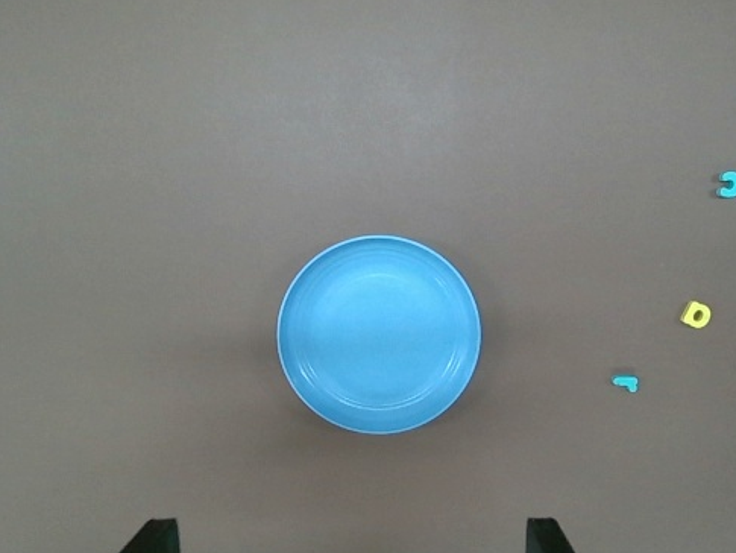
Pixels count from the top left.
Width across the blue plate, please.
Options: 19.7 cm | 14.1 cm
19.7 cm
What depth does the camera see the blue plate at?
Options: 59.0 cm | 119.6 cm
59.0 cm
